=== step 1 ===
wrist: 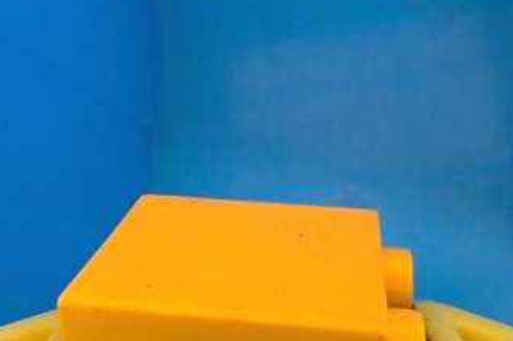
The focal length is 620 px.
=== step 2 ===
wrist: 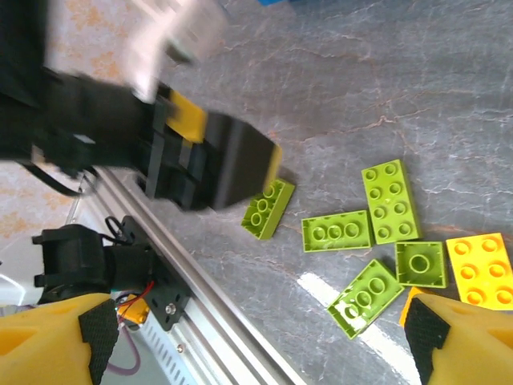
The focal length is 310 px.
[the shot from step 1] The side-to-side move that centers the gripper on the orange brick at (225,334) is 0.4 cm left.
